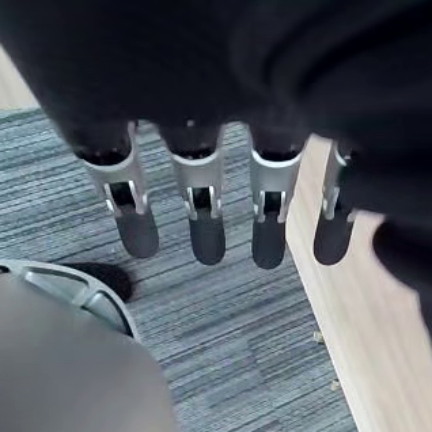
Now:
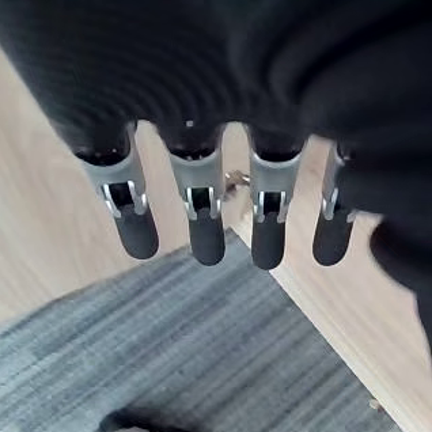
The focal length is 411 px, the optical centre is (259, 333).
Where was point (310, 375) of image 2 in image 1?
[265, 288]
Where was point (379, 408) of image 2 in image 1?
[321, 341]
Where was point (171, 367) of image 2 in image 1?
hidden
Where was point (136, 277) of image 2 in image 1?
hidden
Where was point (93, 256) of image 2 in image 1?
hidden
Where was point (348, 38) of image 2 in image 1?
on the gripper
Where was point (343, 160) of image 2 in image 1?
on the gripper
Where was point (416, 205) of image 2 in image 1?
on the gripper
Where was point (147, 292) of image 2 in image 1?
hidden
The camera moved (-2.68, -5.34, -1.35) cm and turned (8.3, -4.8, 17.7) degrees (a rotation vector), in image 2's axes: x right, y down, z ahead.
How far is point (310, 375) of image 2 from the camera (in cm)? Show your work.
Match in image 1: (265, 288)
Lens distortion: small
Without the rotation = (265, 288) rotated by (-8.3, 4.8, -17.7) degrees = (294, 342)
Parallax in y = 342 - 375 = -33 px
Pixels from centre = 342 - 333 = 9 px
Depth = (focal length × move down - pixels from centre × move ahead) / parallax = (411 × (-5.34) - 9 × (-1.35)) / (-33) = (-2194.74 - (-12.15)) / (-33) = -2182.59 / (-33) = 66.1 cm
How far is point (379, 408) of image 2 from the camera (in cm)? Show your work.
Match in image 1: (321, 341)
Lens distortion: small
Without the rotation = (321, 341) rotated by (-8.3, 4.8, -17.7) degrees = (366, 376)
Parallax in y = 376 - 408 = -32 px
Pixels from centre = 376 - 333 = 43 px
Depth = (focal length × move down - pixels from centre × move ahead) / parallax = (411 × (-5.34) - 43 × (-1.35)) / (-32) = (-2194.74 - (-58.05)) / (-32) = -2136.69 / (-32) = 66.8 cm
